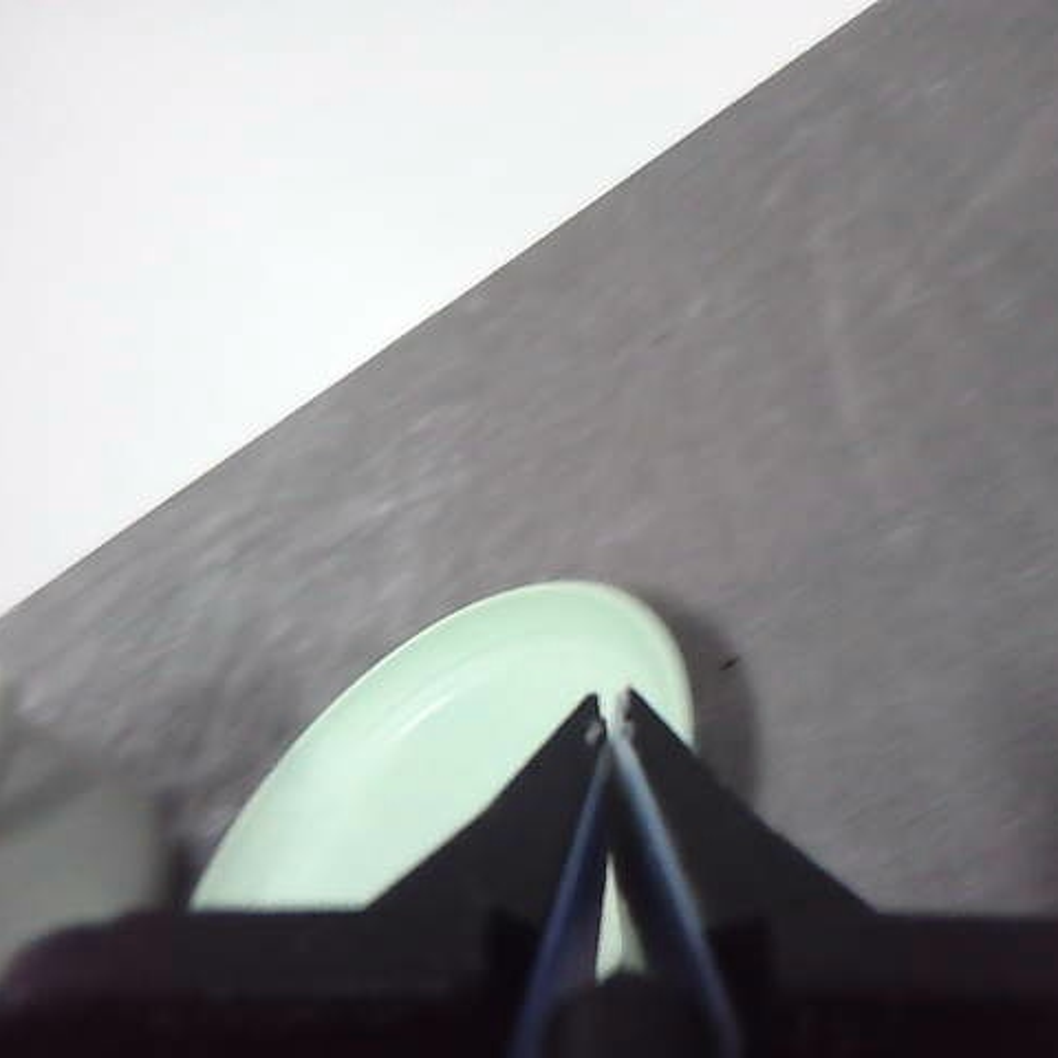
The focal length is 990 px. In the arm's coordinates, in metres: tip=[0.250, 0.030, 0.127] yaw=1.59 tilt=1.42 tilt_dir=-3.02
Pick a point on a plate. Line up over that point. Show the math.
Plate: at (444, 763)
Where the gripper would land: below the image
Gap right in the image ≈ -0.139 m
Gap up in the image ≈ 0.158 m
Image right, in the arm's axes = (cos(yaw), sin(yaw)) = (cos(1.59), sin(1.59)) = (-0.019, 1.000)
Image up, in the arm's axes = (-sin(yaw), cos(yaw)) = (-1.000, -0.019)
Move = gap right × image right + gap up × image up = -0.139 × (-0.019, 1.000) + 0.158 × (-1.000, -0.019) = (-0.155, -0.142) m
Goal = tip + move = (0.250, 0.030) + (-0.155, -0.142) = (0.095, -0.112) m
Length of the move = √((-0.155)² + (-0.142)²) = 0.210 m
Lined up before moving (within 0.02 m)? 0.210 ≥ 0.02, so no
